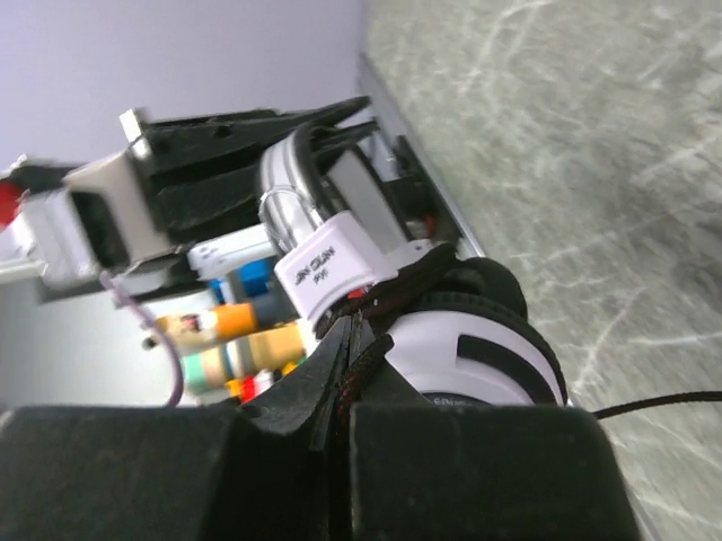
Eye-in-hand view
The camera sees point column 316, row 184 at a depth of 194mm.
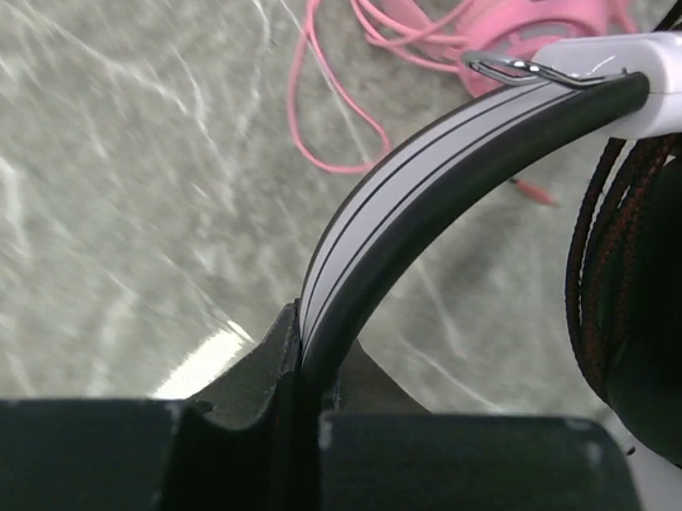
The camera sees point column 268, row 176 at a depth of 381mm.
